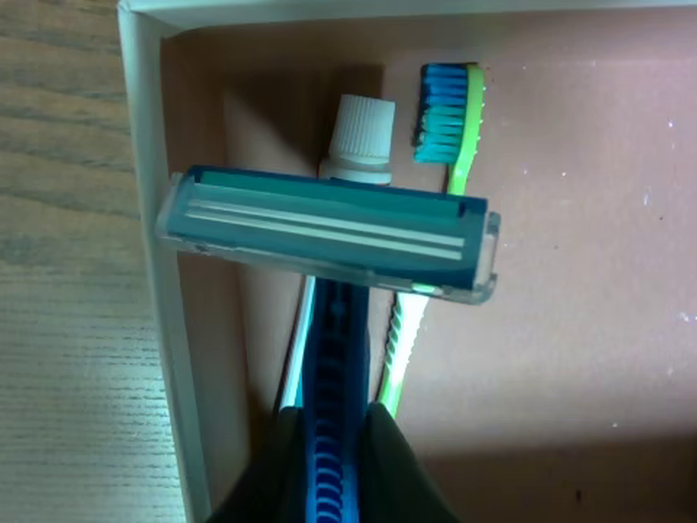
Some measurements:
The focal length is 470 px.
Between the spot at pixel [398, 401] and the spot at pixel [440, 103], the object deeper in the scene is the spot at pixel [398, 401].
From the spot at pixel [648, 31] to the spot at pixel [398, 401] it is 15 cm.
Depth comparison of the spot at pixel [645, 422] and the spot at pixel [121, 278]: the farther is the spot at pixel [645, 422].
Between the spot at pixel [440, 103] and the spot at pixel [121, 278], the distance is 12 cm.
From the lens, the spot at pixel [648, 31] is about 15 cm away.
Seen from the camera, the spot at pixel [424, 55] lies at a depth of 14 cm.
The estimated depth of the spot at pixel [434, 153] from the camera is 15 cm.
